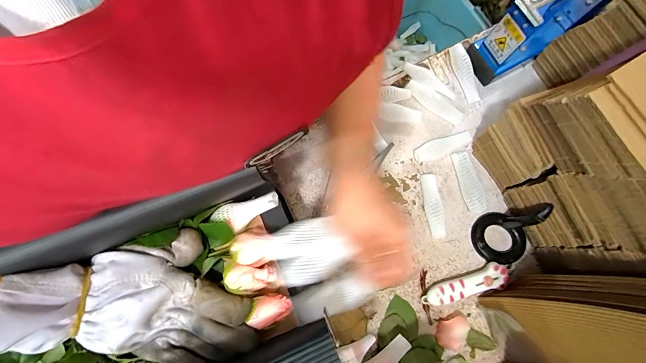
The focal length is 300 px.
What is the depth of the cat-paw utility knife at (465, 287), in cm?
39.8
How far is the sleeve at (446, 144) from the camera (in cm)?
42.6
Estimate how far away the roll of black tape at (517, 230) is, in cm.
37.8
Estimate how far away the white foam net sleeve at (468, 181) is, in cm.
41.5
